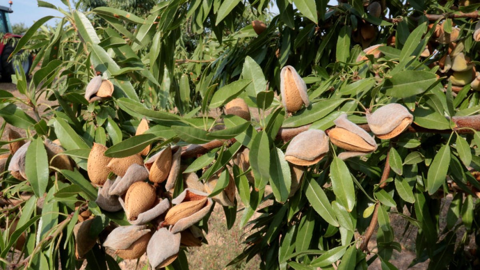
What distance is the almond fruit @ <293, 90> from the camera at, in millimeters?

Estimated at 407 mm.

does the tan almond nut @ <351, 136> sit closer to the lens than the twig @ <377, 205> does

Yes

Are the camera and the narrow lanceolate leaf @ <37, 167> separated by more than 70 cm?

No

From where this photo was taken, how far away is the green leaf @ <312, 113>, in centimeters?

41 cm from the camera.

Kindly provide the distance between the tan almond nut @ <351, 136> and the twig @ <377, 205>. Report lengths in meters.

I get 0.13 m.

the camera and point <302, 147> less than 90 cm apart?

Yes

